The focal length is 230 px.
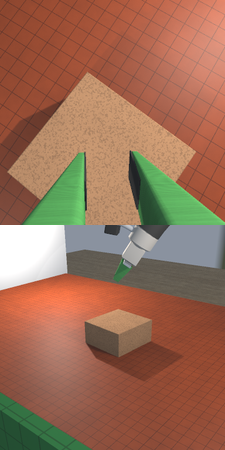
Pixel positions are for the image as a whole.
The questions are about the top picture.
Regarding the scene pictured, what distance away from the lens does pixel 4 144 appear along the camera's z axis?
0.315 metres

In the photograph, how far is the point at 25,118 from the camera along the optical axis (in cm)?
32.4

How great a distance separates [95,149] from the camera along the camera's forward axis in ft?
0.838

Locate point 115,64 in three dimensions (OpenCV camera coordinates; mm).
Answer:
(3, -73, 350)

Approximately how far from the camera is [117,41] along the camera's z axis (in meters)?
0.356

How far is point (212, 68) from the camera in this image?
366mm

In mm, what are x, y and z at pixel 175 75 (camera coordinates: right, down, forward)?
(94, -56, 358)

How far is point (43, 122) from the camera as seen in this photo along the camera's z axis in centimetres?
32.6

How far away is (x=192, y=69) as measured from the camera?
36.2 centimetres

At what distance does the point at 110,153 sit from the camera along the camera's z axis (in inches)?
10.10

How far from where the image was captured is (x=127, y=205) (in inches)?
9.87
